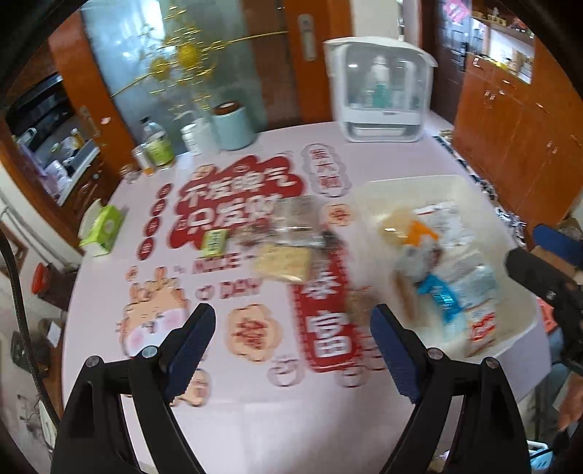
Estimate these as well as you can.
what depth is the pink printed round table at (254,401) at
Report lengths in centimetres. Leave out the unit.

25.8

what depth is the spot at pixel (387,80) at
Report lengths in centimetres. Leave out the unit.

41.1

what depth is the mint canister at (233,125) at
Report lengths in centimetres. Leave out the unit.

54.0

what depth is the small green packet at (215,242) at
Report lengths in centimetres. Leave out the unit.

39.9

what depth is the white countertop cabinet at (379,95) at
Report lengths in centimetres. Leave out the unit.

44.7

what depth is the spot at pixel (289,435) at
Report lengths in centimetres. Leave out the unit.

22.4

